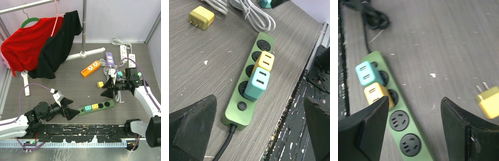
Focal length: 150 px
Quick sanity check: is the yellow plug near <265, 61> closer than 60 mm to the end effector tips? Yes or no?
No
How far to the side of the end effector does the teal plug near <257, 84> lie?
Approximately 4 mm to the left.
